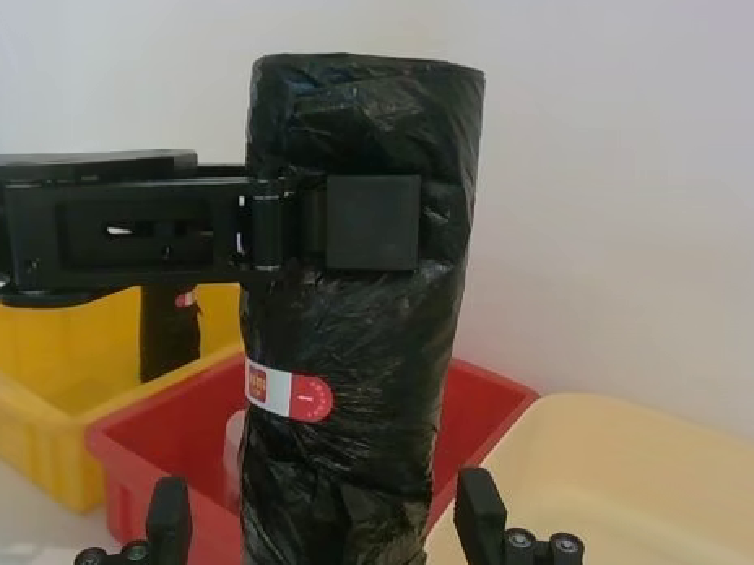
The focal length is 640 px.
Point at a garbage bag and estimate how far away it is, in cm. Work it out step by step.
Position in the image: (337, 486)
Endpoints: (245, 337), (451, 353)
Size in the image = √((451 - 245)² + (353 - 337)²) = 207 px
True size ≈ 4.9 cm
Depth = focal length × true size / size in the image = 640 × 4.9 / 207 = 15.1 cm
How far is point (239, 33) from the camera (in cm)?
55.5
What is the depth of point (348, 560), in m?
0.158
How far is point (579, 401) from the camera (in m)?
0.421
